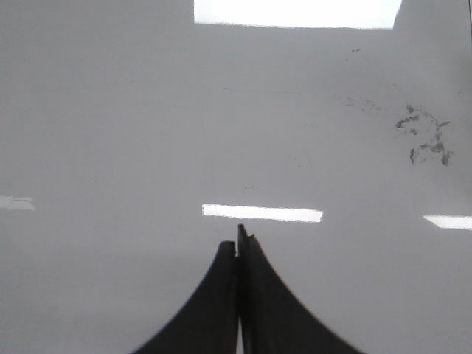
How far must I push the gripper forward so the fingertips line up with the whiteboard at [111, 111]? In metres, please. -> 0.255 m
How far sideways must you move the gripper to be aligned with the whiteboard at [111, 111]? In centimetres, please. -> Left: 12.5 cm
